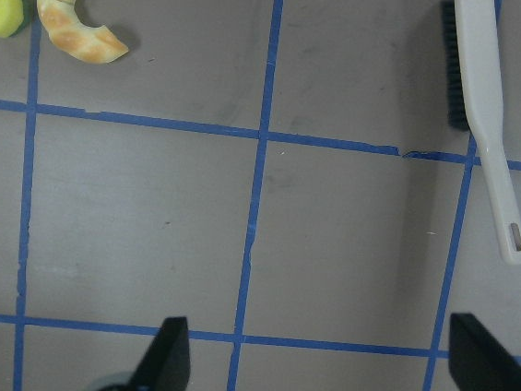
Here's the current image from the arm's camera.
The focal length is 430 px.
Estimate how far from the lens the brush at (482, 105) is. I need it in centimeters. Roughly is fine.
Roughly 43 cm.

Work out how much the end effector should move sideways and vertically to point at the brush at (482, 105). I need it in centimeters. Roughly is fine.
Slide 19 cm right and 10 cm up.

